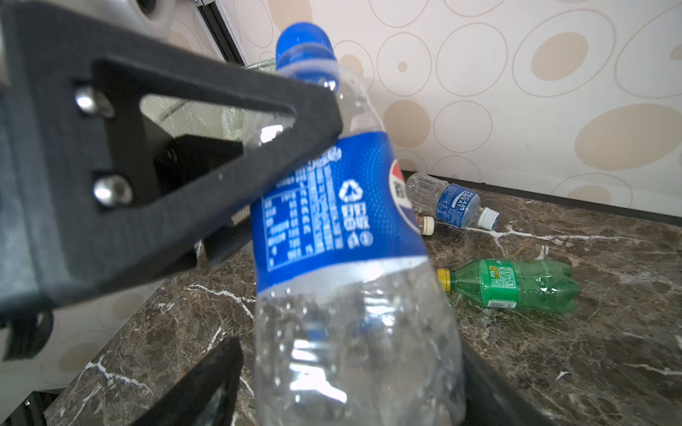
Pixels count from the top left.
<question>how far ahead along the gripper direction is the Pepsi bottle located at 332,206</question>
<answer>0.6 centimeters</answer>
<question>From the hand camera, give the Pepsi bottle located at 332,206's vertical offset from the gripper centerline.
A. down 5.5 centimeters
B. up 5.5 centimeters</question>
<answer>B</answer>
